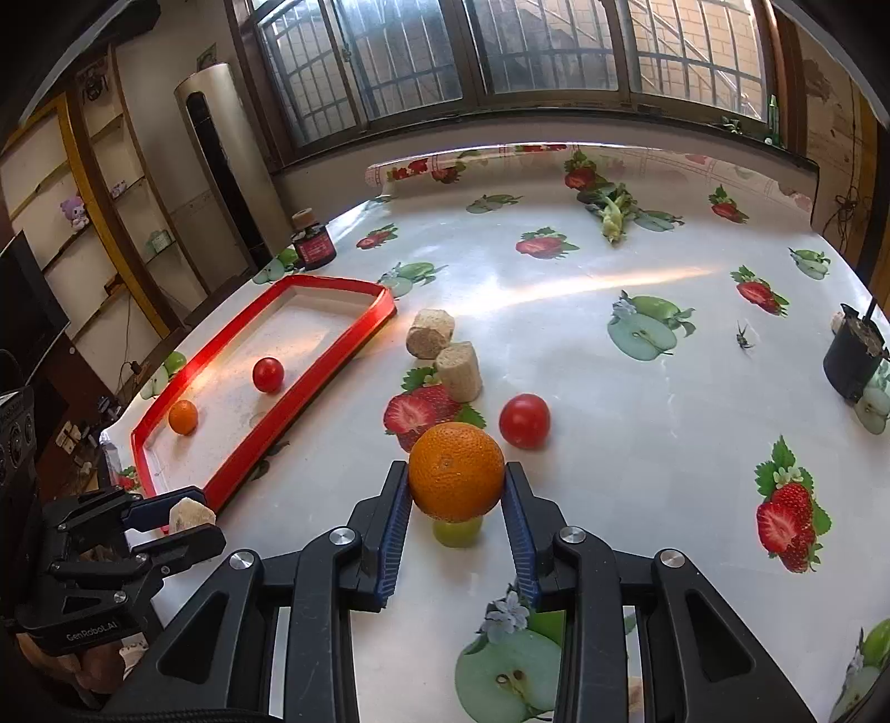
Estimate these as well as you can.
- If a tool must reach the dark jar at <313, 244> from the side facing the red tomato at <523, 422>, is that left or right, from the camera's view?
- right
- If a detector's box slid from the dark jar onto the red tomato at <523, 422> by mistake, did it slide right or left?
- right
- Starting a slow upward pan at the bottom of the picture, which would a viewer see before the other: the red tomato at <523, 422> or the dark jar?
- the red tomato
